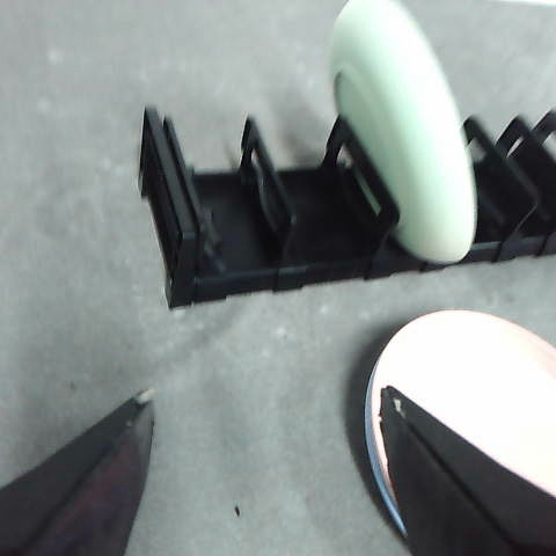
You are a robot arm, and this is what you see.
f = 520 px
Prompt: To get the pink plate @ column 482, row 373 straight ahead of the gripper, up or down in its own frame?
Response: It's down in the gripper's frame.

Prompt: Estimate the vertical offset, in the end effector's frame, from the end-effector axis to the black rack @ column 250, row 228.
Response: It's 0.04 m down in the gripper's frame.

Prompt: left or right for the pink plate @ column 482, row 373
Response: Should be right.

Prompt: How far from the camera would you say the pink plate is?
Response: 0.40 m or so.

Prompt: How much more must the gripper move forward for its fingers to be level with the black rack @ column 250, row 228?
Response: Around 0.31 m forward.

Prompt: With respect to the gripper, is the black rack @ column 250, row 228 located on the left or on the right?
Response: Left, I think.

